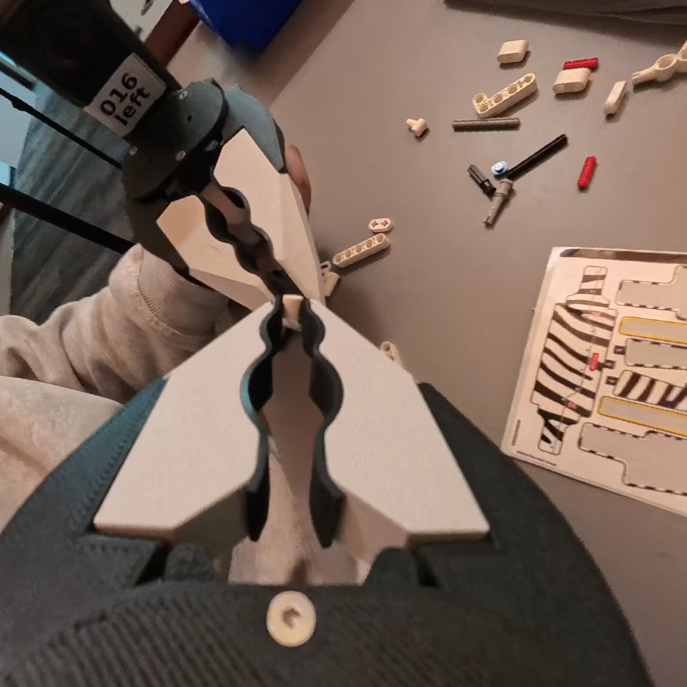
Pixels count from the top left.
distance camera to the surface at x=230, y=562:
26.5 cm
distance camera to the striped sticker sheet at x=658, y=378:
18.6 cm
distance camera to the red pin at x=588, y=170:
21.7 cm
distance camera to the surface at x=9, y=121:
344.5 cm
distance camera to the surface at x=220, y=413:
8.3 cm
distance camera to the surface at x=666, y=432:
18.2 cm
